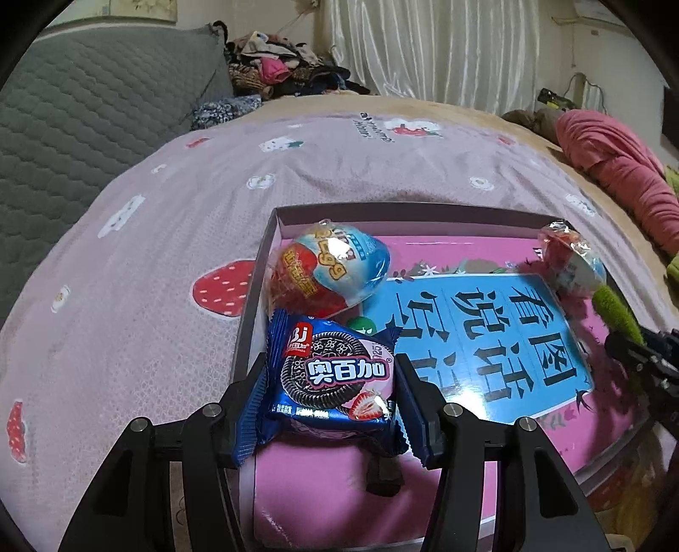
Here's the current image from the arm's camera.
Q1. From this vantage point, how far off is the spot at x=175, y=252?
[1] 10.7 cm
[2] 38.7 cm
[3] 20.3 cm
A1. [3] 20.3 cm

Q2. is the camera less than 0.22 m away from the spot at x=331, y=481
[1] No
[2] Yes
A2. [2] Yes

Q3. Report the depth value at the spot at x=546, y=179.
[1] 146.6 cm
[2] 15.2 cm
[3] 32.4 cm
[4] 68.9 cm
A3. [3] 32.4 cm

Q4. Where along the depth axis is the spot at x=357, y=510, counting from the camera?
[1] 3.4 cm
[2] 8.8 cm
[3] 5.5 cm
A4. [2] 8.8 cm

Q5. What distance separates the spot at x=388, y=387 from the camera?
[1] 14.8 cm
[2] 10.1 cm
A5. [2] 10.1 cm

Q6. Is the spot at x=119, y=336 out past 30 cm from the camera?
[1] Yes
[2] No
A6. [2] No

